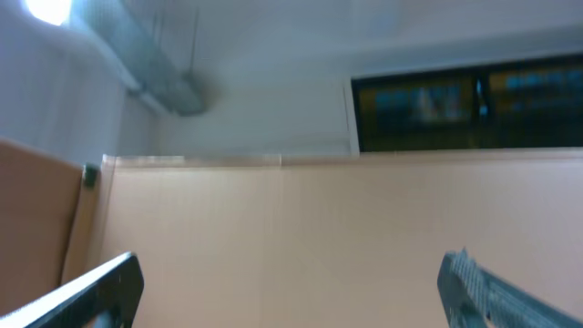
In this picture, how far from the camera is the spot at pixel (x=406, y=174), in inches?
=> Its depth is about 31.6 in.
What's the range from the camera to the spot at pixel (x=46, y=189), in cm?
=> Somewhere near 66.8 cm.
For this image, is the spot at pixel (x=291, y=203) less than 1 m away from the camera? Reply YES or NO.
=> YES
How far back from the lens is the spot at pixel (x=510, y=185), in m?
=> I'd estimate 0.776 m.
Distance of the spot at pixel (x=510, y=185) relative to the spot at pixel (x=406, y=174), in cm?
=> I'd say 27.0 cm.
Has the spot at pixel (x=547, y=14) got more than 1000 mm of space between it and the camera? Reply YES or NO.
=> YES
